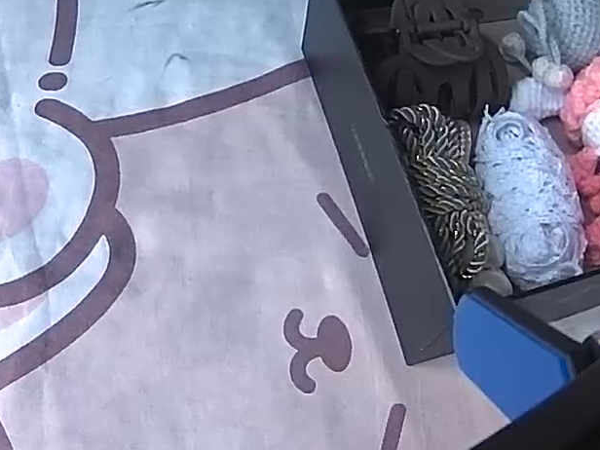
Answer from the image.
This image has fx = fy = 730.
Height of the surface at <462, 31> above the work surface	47 mm
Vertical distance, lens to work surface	304 mm
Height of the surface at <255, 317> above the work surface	0 mm
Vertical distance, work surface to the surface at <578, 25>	45 mm
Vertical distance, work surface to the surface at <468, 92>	33 mm
